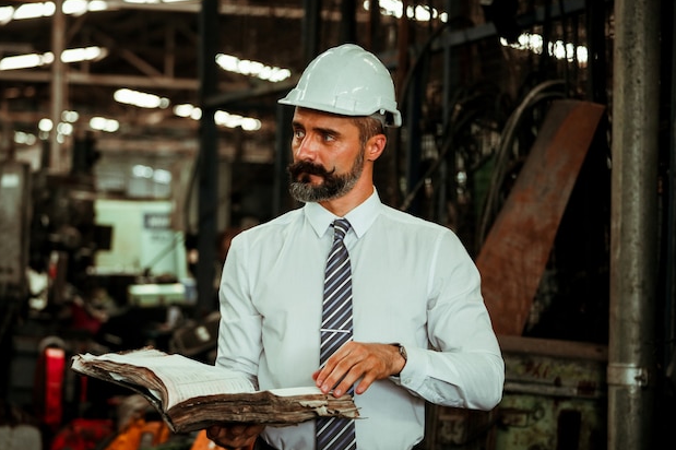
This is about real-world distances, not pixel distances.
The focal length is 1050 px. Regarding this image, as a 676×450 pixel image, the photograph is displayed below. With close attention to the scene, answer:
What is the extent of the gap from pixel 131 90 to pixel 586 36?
20.6 meters

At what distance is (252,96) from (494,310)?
4.39 meters

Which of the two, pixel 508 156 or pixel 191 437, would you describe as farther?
pixel 191 437

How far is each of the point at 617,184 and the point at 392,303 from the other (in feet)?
4.47

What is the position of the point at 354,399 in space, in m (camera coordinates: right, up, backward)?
(0.04, -0.43, -2.59)

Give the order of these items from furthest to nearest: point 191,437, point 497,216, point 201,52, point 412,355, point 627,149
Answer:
point 201,52 > point 191,437 > point 497,216 > point 627,149 > point 412,355

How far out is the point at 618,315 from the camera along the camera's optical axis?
358 centimetres

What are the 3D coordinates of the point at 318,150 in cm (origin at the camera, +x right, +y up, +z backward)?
(-5, 18, -259)

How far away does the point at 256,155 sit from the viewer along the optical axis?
2225 centimetres

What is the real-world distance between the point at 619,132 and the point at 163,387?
2.07 m

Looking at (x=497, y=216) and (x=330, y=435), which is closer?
(x=330, y=435)

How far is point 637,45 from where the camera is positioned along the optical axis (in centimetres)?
361

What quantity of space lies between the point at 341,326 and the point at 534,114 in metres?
2.58

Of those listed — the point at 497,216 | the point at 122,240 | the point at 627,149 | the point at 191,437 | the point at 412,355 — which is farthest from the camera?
the point at 122,240

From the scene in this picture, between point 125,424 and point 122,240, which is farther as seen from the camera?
point 122,240

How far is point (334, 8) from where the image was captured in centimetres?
776

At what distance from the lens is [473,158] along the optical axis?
5.48 metres

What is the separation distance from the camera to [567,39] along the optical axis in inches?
186

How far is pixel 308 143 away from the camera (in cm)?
259

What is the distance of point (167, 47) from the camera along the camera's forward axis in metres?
19.9

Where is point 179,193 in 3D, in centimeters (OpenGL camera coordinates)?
(-188, 37, -1251)

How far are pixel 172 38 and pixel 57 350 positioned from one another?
504 inches

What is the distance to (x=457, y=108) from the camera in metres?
5.43
